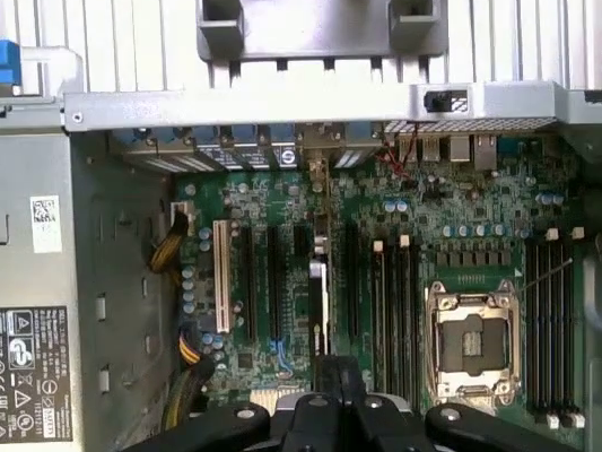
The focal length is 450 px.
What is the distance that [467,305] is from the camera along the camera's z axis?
0.348m

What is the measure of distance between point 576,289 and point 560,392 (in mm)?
83

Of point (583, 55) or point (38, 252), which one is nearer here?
point (38, 252)

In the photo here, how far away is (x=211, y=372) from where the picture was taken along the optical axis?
0.298 metres

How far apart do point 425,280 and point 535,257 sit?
0.296 ft

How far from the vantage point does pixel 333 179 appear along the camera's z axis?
350mm

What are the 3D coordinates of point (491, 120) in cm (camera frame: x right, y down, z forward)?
(9.3, -5.1, 21.6)

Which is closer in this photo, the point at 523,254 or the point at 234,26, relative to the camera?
the point at 234,26

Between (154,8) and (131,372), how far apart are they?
0.942ft

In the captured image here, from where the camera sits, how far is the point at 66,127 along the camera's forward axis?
201mm

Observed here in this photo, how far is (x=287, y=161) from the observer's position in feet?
0.983

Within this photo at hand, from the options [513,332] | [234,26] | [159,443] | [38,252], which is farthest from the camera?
[513,332]

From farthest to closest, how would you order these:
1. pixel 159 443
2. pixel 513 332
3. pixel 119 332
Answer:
pixel 513 332 > pixel 119 332 > pixel 159 443

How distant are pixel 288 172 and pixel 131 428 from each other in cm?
20.6

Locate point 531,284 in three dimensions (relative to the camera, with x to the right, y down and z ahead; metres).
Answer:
(0.183, 0.046, 0.350)

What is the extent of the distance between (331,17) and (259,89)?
0.665 feet

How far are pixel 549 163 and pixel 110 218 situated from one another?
32.4cm

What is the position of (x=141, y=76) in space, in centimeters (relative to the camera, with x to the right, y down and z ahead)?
(-13.2, -12.4, 37.0)

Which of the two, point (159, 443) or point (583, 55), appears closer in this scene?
point (159, 443)

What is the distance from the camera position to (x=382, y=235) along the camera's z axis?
0.348m

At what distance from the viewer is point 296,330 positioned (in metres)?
0.353

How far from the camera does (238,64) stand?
0.370 metres

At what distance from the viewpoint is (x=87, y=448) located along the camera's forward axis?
0.213 m
